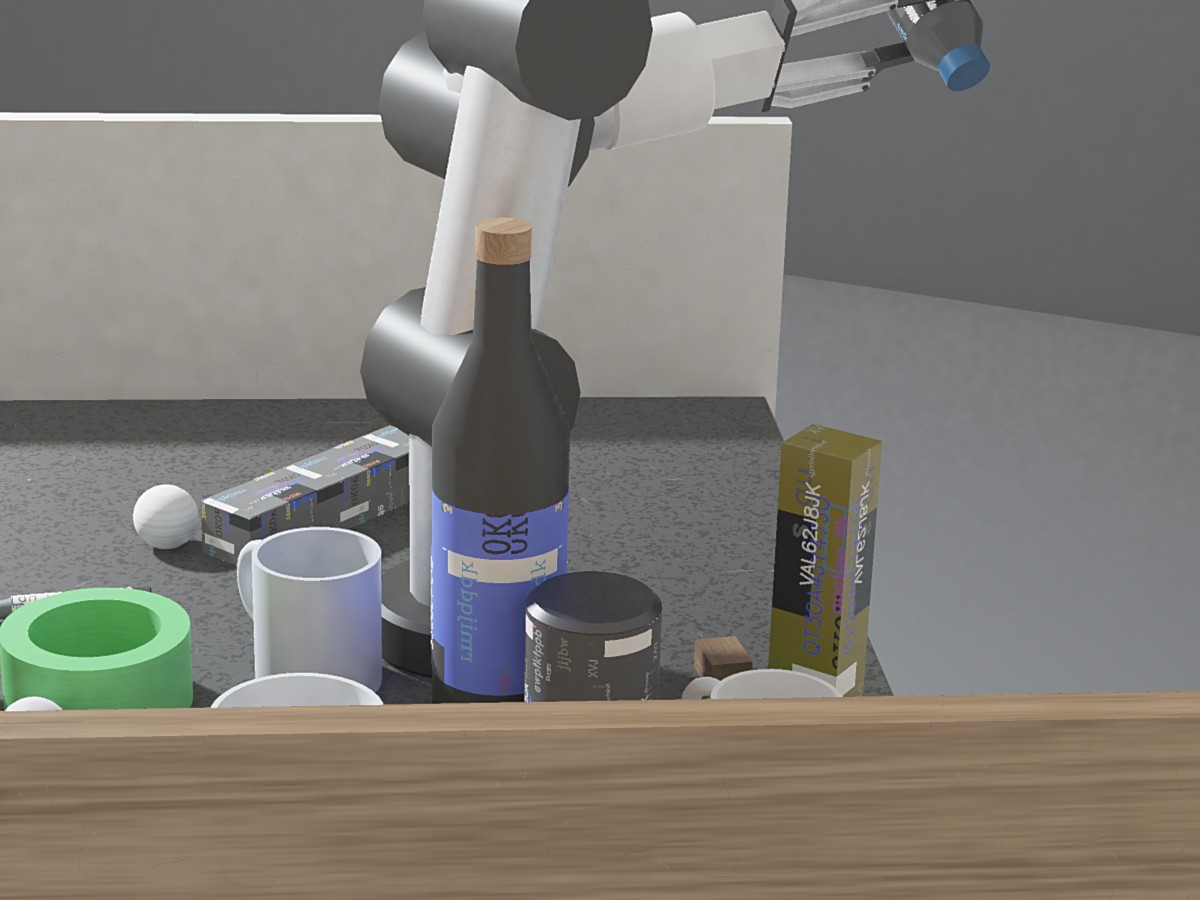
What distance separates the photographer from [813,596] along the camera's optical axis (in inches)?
53.13

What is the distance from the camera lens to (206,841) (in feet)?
2.719

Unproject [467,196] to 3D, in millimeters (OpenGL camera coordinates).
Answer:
(-76, 145, -1357)

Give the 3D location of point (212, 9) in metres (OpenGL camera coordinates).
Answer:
(-0.772, 0.878, -4.731)

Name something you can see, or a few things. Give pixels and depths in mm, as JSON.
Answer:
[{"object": "bottle", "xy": [945, 40], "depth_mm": 1504}, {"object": "ball", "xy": [166, 517], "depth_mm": 1566}]

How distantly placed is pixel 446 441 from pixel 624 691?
16.5cm

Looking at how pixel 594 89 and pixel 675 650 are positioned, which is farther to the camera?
pixel 675 650

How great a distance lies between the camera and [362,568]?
1373mm

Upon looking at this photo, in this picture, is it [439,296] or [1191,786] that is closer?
[1191,786]

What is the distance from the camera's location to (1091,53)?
4083mm

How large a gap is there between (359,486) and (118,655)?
31.8 centimetres

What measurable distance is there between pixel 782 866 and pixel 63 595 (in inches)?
26.76

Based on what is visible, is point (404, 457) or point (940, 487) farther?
point (940, 487)

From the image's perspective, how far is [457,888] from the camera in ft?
2.771

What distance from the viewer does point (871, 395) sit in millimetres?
3854

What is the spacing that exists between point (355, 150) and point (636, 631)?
2.181 ft

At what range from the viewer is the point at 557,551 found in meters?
1.312

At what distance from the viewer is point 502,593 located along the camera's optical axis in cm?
130.2
